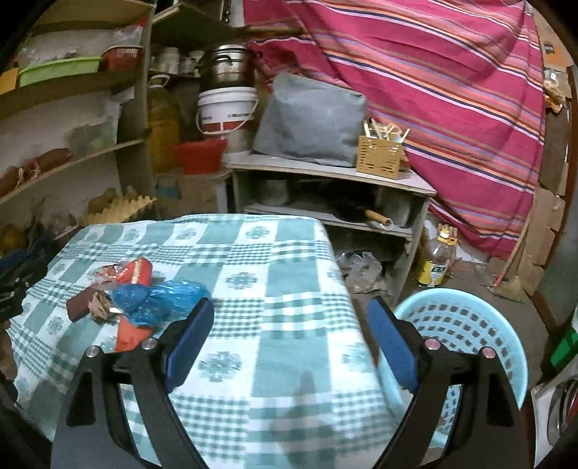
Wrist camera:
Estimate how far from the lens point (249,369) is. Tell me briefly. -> Approximately 8.1 in.
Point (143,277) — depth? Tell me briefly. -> Estimated at 10.7 in.
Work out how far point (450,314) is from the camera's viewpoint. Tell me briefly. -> Approximately 11.1 in.
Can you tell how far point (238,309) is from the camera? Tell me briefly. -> Estimated at 11.2 in.
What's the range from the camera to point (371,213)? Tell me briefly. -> Its depth is about 28.1 in.
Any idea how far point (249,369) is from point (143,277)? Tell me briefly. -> Roughly 7.9 in.
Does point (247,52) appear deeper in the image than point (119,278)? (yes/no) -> Yes
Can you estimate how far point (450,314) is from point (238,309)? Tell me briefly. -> About 13.3 in apart.
